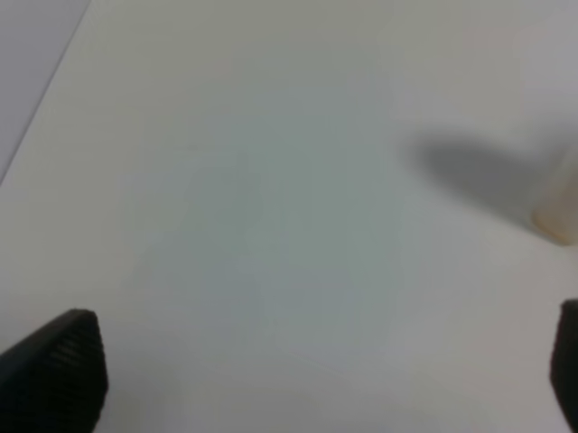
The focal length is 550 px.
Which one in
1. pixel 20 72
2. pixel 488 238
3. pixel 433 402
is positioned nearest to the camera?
pixel 433 402

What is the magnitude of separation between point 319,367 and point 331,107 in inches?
10.01

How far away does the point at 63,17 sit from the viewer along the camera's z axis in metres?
0.564

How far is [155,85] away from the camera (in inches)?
21.12

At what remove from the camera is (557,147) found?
1.551ft

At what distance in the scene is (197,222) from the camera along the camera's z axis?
43.2cm

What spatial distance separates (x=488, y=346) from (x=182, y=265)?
21.8cm

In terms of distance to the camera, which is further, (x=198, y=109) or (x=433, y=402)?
(x=198, y=109)

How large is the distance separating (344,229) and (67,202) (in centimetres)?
22.5

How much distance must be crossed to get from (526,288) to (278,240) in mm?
179

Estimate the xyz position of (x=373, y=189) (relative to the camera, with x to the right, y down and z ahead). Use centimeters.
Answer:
(7.0, -1.9, 44.7)

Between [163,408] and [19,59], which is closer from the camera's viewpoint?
[163,408]

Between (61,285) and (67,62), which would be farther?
(67,62)

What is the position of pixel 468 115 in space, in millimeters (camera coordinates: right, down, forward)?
(163, -88, 500)

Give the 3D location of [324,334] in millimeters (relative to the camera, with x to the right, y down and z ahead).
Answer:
(24, 81, 367)

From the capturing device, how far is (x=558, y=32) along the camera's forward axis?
0.578 m

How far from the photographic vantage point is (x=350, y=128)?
0.493 meters

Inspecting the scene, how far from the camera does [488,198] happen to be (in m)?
0.439

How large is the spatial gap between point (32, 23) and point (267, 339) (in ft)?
1.271

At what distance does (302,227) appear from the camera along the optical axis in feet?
1.393

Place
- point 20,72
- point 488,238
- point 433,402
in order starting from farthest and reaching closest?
point 20,72
point 488,238
point 433,402

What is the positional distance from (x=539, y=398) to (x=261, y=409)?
0.552 feet

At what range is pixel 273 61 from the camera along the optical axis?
1.814 feet
